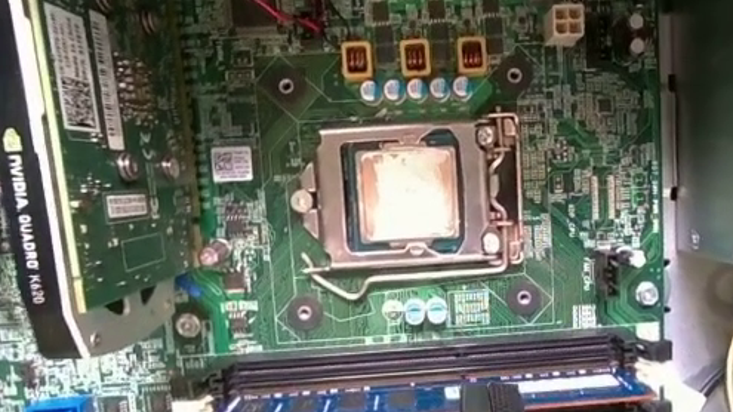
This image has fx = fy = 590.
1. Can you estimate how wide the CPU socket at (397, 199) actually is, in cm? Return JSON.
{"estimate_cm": 5.1}
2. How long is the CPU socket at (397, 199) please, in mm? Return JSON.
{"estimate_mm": 73}
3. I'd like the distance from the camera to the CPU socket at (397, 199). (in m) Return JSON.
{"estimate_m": 0.191}
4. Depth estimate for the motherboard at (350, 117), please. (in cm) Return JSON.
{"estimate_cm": 19.1}
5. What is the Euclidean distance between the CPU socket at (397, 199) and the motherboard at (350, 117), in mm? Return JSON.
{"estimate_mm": 31}
